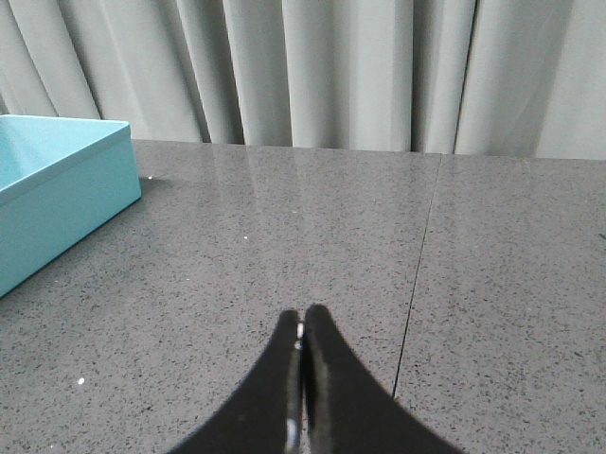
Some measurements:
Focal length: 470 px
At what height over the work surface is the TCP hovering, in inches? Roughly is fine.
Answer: The tips are 8 inches up.
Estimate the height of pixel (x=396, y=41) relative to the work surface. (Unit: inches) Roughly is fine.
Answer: Its height is 6 inches.
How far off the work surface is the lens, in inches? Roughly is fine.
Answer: It's 11 inches up.
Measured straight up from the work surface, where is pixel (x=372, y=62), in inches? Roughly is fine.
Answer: Its height is 5 inches.
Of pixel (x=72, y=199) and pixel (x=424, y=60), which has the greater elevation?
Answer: It's pixel (x=424, y=60).
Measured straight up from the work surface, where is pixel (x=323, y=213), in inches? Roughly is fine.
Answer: It's 0 inches up.
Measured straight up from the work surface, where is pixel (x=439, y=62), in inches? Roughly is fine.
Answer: It's 5 inches up.
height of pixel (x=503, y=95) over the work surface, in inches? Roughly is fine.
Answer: It's 3 inches up.
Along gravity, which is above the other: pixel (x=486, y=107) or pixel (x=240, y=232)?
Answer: Pixel (x=486, y=107) is higher.
